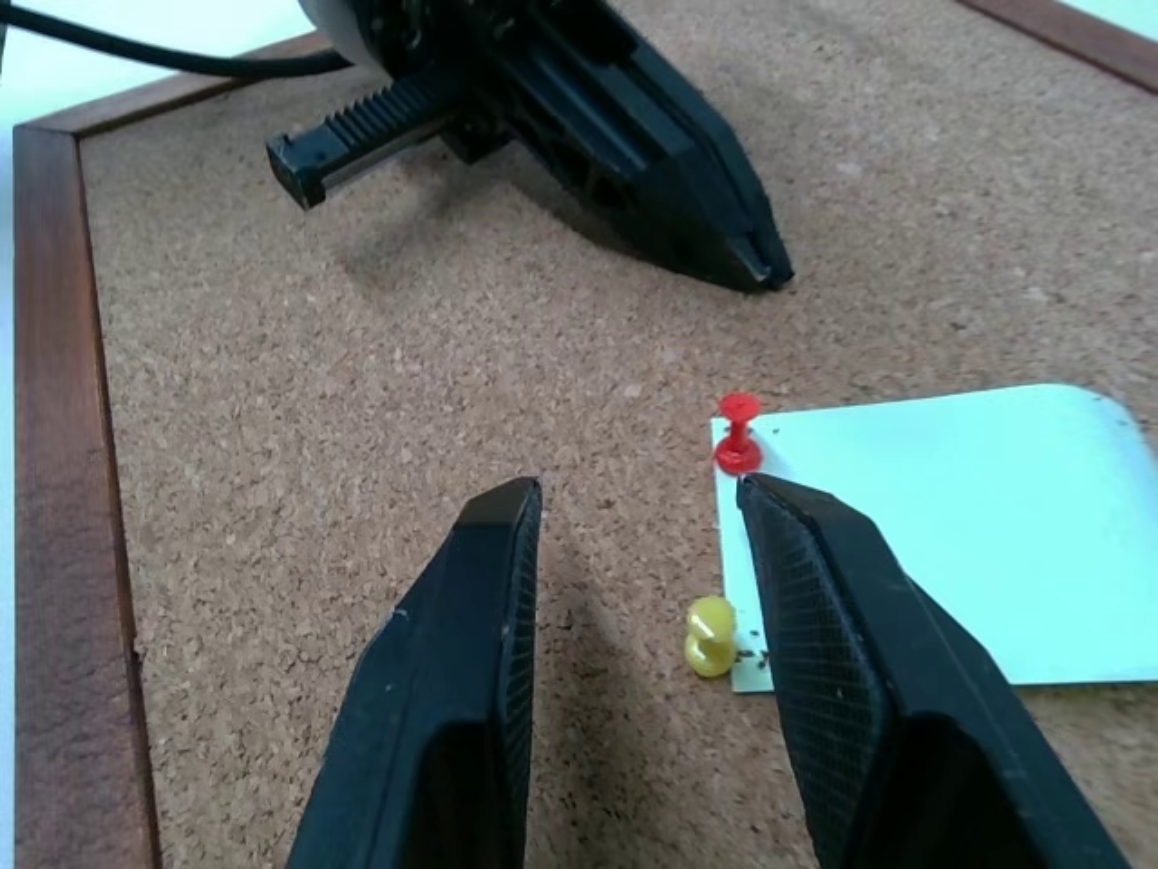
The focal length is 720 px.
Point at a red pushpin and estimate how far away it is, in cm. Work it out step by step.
Pixel: (737, 437)
Edge pixels: (739, 393), (739, 475)
Apparent size = 475 - 393 = 82 px
True size ≈ 1.5 cm
Depth = focal length · true size / apparent size = 720 · 1.5 / 82 = 13.2 cm
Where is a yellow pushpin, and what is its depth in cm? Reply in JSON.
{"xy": [710, 638], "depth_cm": 9.5}
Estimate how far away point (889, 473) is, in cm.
12.2
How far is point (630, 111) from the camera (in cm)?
13.9
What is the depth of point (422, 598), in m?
0.070
